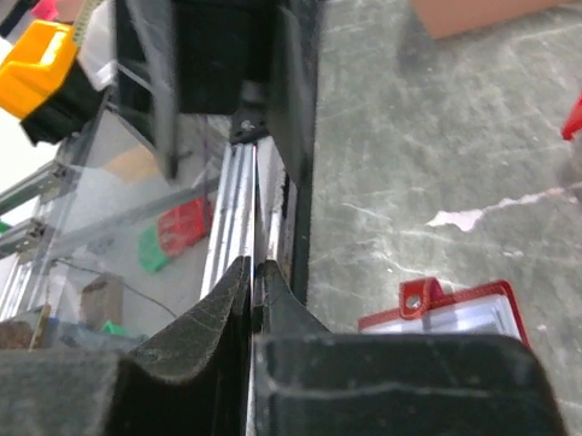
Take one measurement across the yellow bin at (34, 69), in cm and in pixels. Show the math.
Physical span ~ 18.1 cm
Opposite edges: (8, 111), (63, 24)
Span in the image = sqrt((63 - 8)**2 + (111 - 24)**2) = 103 px
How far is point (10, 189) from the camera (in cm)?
91.7
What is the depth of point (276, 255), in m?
0.42
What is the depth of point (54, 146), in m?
0.94
